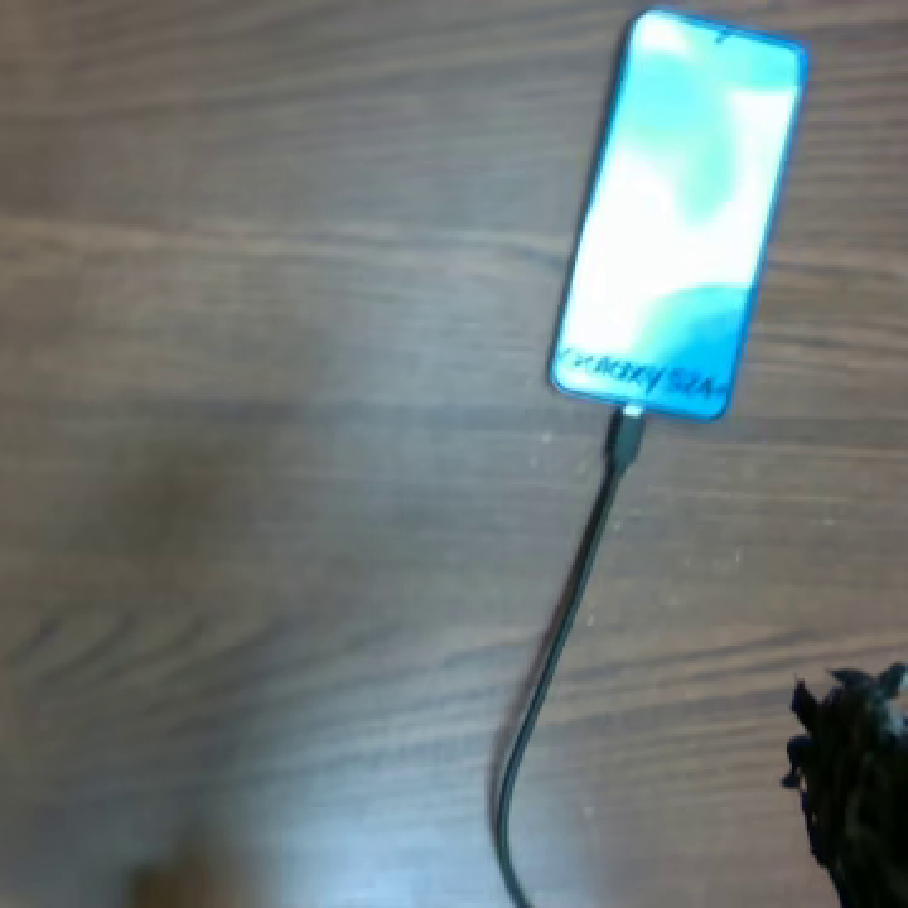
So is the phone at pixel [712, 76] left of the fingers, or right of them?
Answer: right
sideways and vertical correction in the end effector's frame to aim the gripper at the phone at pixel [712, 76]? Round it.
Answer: right 14 centimeters and up 6 centimeters
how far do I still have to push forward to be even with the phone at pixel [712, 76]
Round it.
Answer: approximately 29 centimeters
